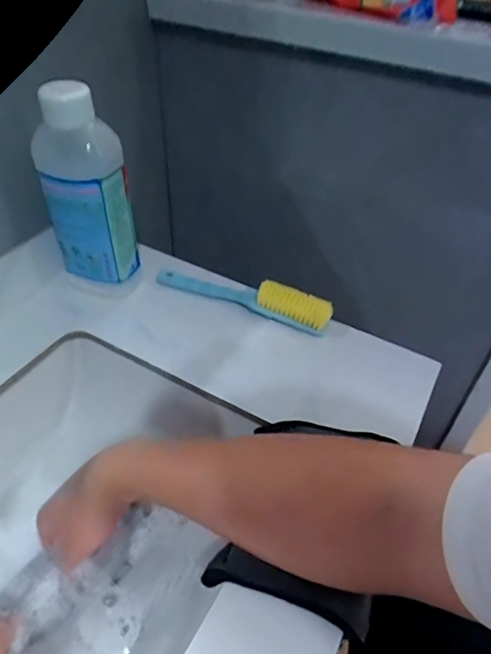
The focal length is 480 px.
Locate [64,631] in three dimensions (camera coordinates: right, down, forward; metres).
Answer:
(-0.149, 0.251, 0.391)

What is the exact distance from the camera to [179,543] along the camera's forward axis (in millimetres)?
449

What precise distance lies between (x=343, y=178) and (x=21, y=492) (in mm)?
575

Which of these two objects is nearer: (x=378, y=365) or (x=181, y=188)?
(x=378, y=365)

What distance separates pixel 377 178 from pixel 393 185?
0.079ft

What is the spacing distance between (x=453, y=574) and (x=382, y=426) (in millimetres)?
191

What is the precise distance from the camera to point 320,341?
0.552 meters

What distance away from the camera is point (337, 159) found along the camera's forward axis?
0.652m

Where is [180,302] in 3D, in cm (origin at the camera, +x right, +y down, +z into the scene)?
(-8.1, -3.0, 59.6)

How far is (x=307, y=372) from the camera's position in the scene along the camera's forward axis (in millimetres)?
520

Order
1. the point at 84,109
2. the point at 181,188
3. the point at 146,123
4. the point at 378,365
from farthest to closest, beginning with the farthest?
the point at 181,188, the point at 146,123, the point at 378,365, the point at 84,109

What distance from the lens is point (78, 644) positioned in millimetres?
380

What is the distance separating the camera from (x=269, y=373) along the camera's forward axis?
0.512m

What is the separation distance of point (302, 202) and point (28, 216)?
0.390 metres

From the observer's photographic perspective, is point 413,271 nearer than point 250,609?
No

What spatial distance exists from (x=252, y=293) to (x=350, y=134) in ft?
0.785

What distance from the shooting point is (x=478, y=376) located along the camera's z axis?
2.746 feet

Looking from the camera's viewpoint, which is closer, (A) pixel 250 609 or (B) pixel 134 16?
(A) pixel 250 609

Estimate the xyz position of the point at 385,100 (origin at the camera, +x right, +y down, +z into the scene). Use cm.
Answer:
(15.6, -25.3, 53.1)

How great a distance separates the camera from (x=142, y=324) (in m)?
0.573

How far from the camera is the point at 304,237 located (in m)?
0.787

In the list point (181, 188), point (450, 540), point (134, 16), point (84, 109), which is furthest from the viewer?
point (181, 188)

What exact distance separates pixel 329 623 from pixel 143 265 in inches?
18.37
